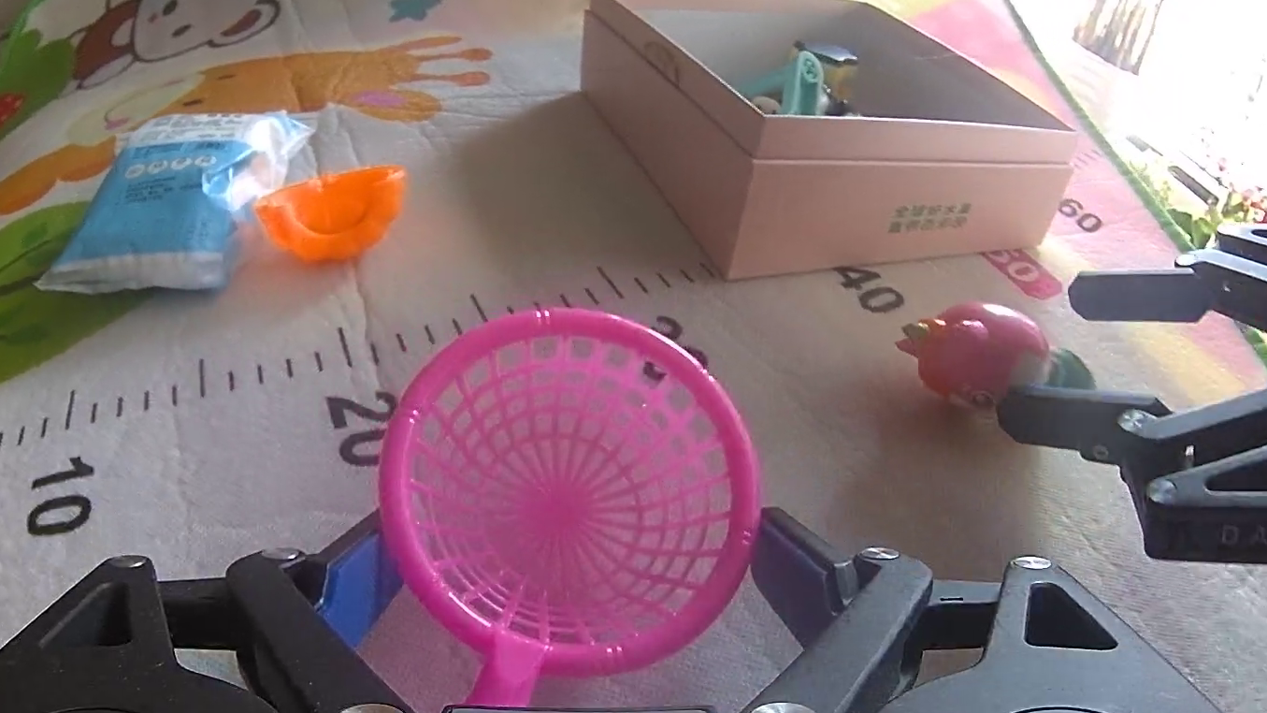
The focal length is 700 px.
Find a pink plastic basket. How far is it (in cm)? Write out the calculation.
Position in the image: (608, 455)
Opposite edges: (402, 573), (737, 411)
Span in pixels = sqrt((737 - 402)^2 + (573 - 411)^2) = 372 px
Actual span: about 7.1 cm
Distance = focal length * actual span / span in pixels = 700 * 7.1 / 372 = 13.4 cm
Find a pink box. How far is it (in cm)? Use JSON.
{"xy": [945, 163], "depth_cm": 25.3}
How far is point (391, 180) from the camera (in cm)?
25.0
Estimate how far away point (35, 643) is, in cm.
6.4
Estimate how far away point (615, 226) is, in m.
0.288
